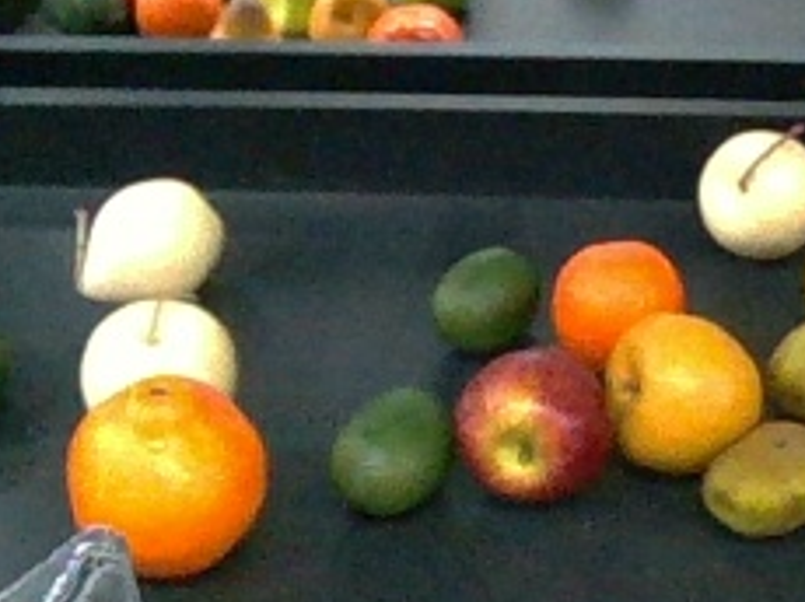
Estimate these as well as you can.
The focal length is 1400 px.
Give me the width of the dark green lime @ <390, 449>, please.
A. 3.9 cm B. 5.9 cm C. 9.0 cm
B
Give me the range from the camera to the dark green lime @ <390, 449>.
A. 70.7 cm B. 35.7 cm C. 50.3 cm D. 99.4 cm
A
